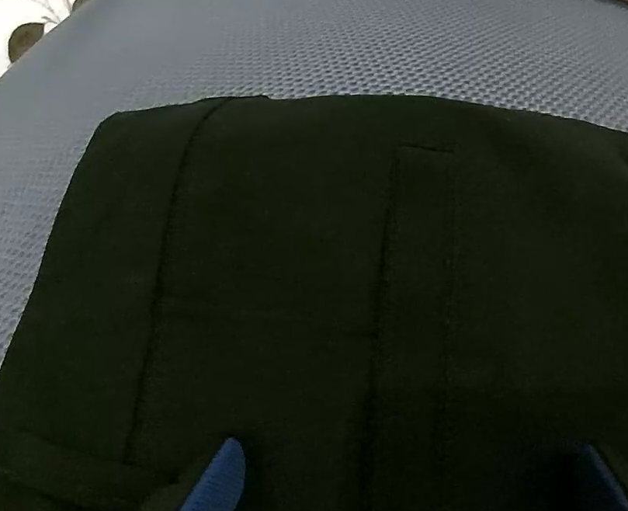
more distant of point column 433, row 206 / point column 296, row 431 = Point column 433, row 206
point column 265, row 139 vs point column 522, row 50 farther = Point column 522, row 50
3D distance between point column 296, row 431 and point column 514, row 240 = 8cm
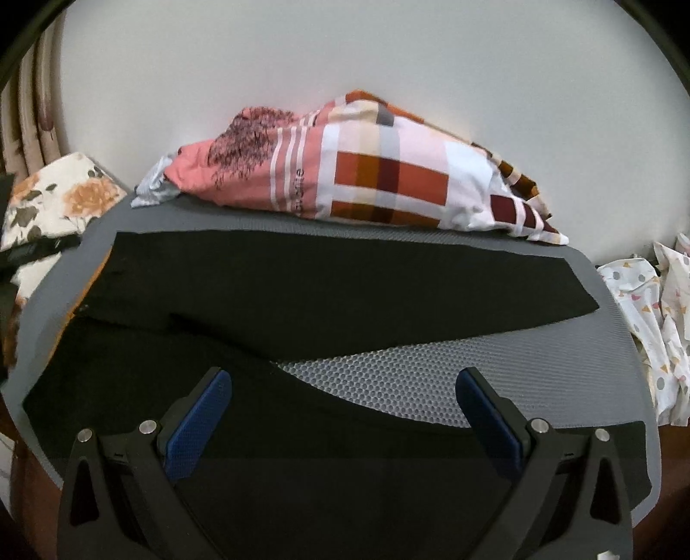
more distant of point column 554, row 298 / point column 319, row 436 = Point column 554, row 298
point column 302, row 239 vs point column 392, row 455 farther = Point column 302, row 239
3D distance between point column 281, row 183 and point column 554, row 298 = 46cm
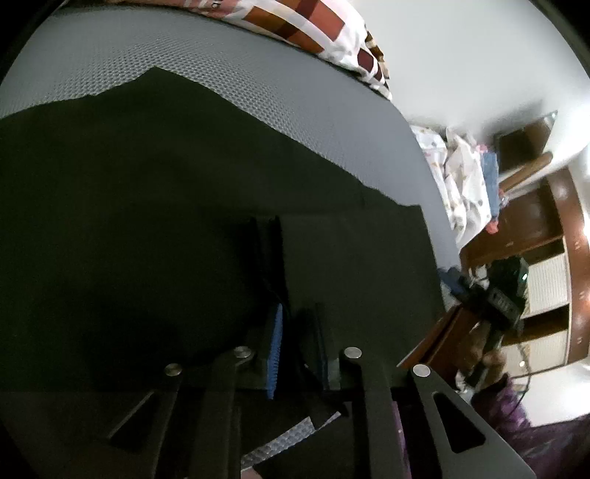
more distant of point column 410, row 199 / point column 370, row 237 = Point column 410, row 199
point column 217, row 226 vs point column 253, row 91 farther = Point column 253, row 91
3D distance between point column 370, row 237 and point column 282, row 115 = 14cm
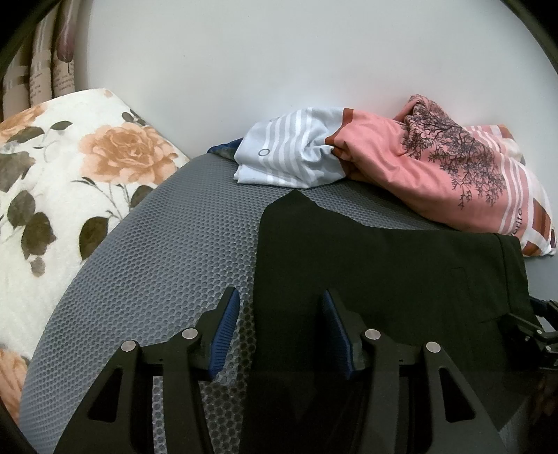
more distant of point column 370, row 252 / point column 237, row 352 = Point column 370, row 252
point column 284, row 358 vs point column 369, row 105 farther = Point column 369, row 105
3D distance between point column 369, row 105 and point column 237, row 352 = 33cm
